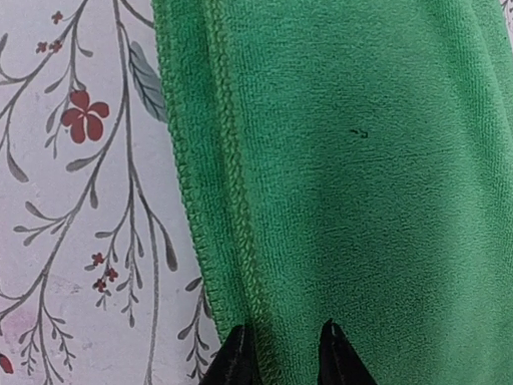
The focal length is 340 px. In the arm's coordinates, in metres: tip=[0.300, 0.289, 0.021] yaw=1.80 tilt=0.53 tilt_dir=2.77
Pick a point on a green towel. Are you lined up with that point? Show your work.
Green towel: pixel (350, 132)
Spot straight below the gripper: (277, 327)
Gap right in the picture ≈ 0.025 m
Gap up in the picture ≈ 0.062 m
Picture right, in the arm's axes = (cos(yaw), sin(yaw)) = (cos(1.80), sin(1.80)) = (-0.227, 0.974)
Picture up, in the arm's axes = (-sin(yaw), cos(yaw)) = (-0.974, -0.227)
Move = gap right × picture right + gap up × picture up = 0.025 × (-0.227, 0.974) + 0.062 × (-0.974, -0.227) = (-0.066, 0.010) m
Target = tip + move = (0.300, 0.289) + (-0.066, 0.010) = (0.234, 0.299) m
Length of the move = √((-0.066)² + 0.010²) = 0.067 m
Lined up (within 0.02 m)? 0.067 ≥ 0.02, so no
